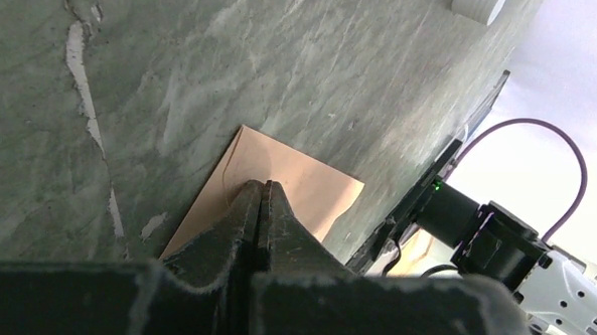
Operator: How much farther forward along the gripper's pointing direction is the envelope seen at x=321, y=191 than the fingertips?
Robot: 3.3 centimetres
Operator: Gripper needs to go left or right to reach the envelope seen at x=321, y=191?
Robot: right
